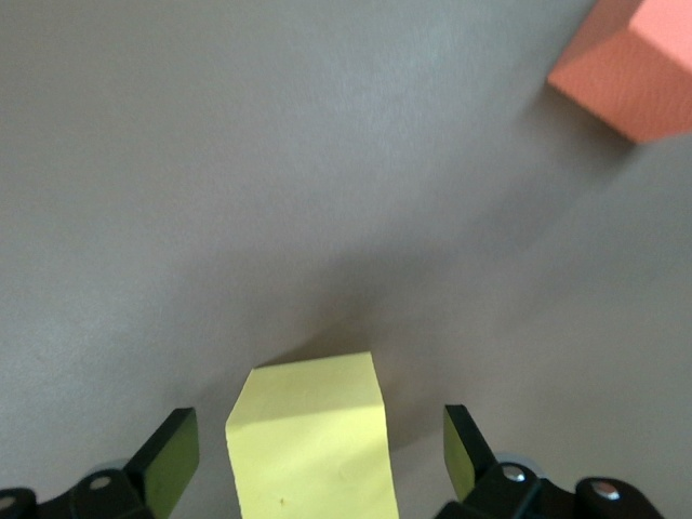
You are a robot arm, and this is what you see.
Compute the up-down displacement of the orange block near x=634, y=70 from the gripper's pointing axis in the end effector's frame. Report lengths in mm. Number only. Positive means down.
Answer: -136
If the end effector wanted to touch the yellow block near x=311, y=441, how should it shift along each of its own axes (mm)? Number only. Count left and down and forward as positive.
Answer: 4, 13, 2
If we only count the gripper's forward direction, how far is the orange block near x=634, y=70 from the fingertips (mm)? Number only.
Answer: 20
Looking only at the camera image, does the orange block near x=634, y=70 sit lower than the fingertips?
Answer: no
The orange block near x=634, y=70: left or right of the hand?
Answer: right
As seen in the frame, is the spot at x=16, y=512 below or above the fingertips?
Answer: below
